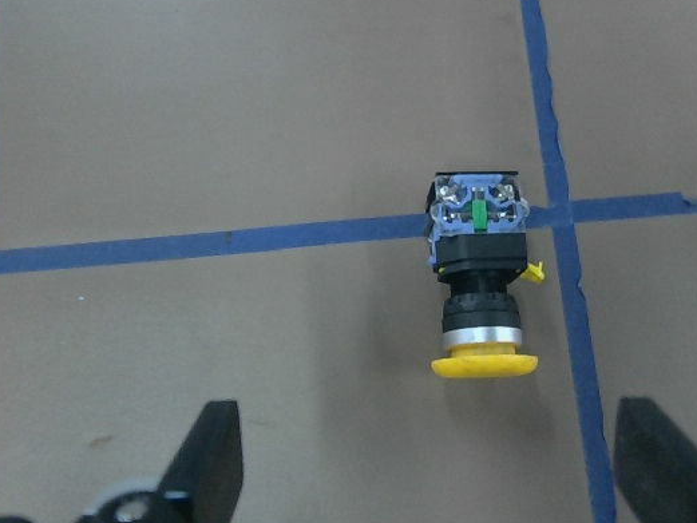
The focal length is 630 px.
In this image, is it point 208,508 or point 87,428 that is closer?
point 208,508

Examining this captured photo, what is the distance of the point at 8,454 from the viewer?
240 millimetres

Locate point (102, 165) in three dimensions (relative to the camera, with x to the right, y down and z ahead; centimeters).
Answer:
(-10.0, -3.9, 26.1)

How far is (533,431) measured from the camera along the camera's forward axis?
9.47 inches

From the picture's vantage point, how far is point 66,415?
9.54 inches

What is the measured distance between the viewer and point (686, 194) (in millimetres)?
258

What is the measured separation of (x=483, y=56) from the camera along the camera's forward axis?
270 millimetres

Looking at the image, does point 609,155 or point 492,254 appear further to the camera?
point 609,155

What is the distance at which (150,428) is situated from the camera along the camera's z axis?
241 millimetres

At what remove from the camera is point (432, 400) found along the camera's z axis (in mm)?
243

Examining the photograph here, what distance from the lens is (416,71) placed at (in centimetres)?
26.9

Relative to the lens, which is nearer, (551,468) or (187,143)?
(551,468)

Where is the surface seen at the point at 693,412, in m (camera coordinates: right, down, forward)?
(0.137, 0.060, 0.241)

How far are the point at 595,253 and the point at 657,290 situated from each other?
0.029m

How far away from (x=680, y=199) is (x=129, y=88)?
0.776 ft

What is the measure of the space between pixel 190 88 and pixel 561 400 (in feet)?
0.652

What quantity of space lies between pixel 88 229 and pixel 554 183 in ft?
0.628

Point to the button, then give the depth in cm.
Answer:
(478, 282), 22.7 cm
